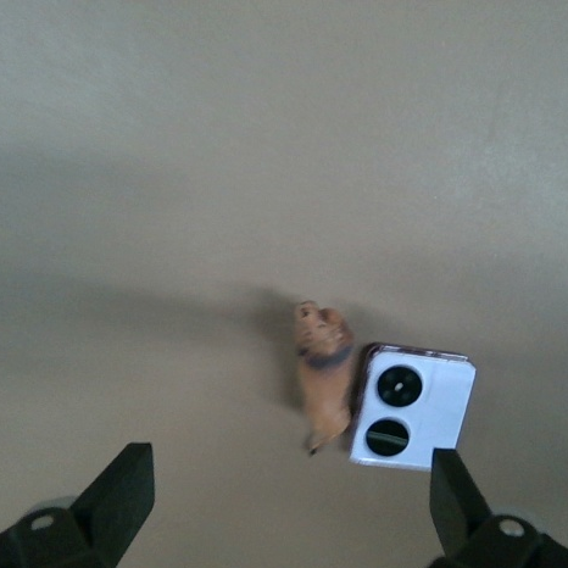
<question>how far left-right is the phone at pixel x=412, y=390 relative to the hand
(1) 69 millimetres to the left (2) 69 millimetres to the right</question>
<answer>2</answer>
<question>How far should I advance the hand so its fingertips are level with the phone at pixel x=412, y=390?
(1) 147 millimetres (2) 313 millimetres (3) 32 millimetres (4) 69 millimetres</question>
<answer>1</answer>
